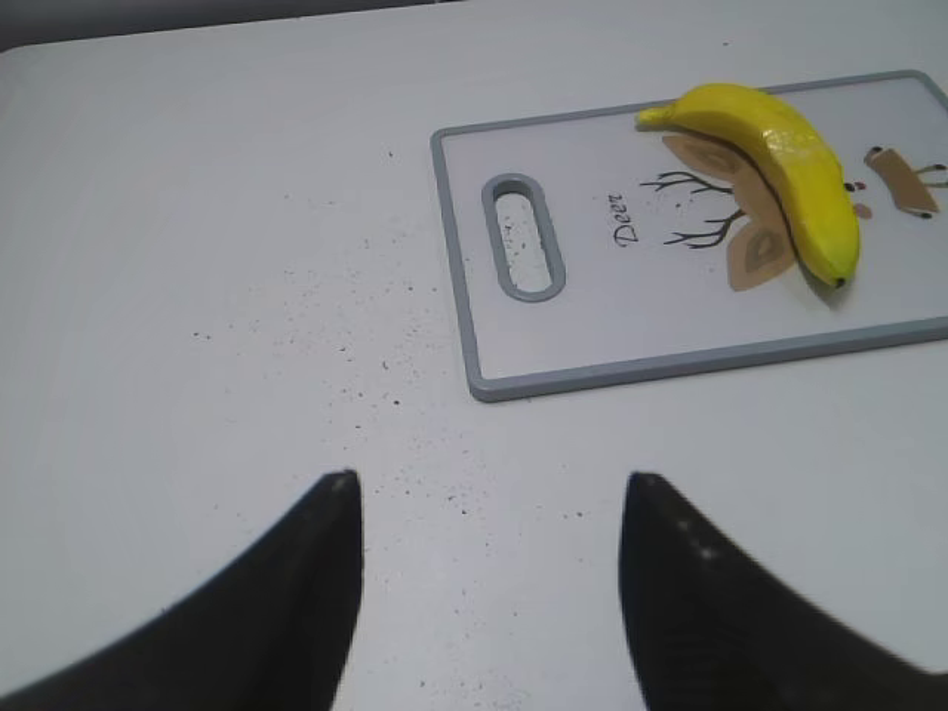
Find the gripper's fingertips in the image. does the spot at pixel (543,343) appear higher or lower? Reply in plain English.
In the image, the spot at pixel (543,343) appears higher than the gripper's fingertips.
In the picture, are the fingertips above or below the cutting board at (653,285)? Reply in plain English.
In the picture, the fingertips are below the cutting board at (653,285).
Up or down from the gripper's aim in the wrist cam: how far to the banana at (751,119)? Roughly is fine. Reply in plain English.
In the gripper's frame, the banana sits relative to its pointing line, up or down, at 0.04 metres up.
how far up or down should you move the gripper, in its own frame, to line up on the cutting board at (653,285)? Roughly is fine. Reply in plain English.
The TCP, moving up or down in the gripper's frame to center on the cutting board at (653,285), needs to go 0.05 metres down.
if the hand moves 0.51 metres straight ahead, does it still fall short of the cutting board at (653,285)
Nope.
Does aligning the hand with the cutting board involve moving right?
Yep.
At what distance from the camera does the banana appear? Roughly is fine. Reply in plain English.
The banana appears at a camera distance of 0.45 metres.
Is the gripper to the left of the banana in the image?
Yep.
